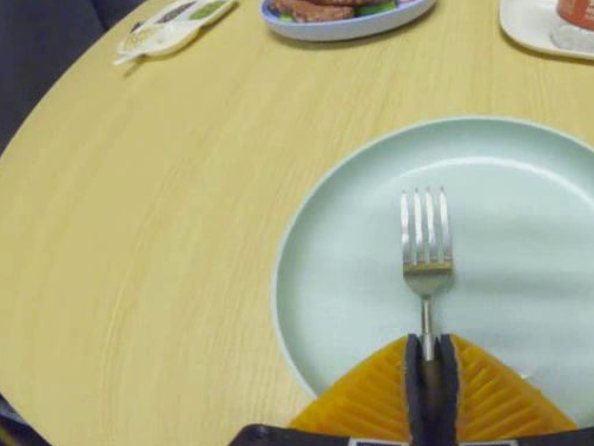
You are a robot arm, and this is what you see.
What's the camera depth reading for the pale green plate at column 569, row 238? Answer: 16.8 cm
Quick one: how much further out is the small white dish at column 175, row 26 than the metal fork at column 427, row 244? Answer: 24.9 cm
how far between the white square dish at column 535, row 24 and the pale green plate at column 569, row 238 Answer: 27.7 cm
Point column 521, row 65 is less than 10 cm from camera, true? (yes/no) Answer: No
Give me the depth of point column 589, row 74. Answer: 22.7 cm
